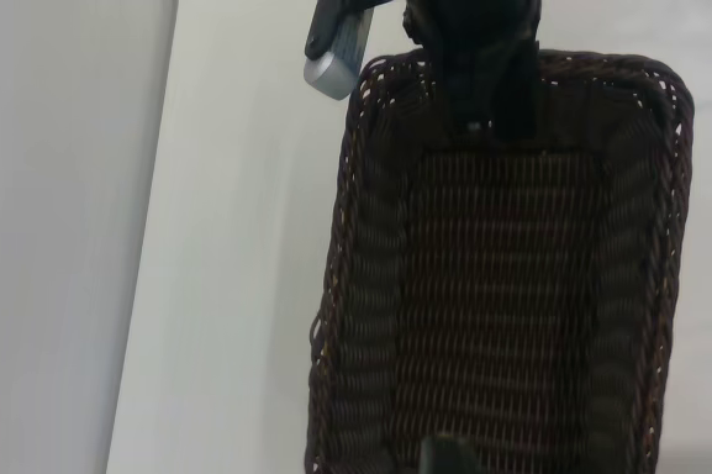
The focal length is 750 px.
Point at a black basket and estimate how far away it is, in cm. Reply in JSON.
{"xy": [502, 310], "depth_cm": 55.8}
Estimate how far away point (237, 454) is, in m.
0.659
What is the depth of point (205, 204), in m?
0.712
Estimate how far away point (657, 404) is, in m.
0.428
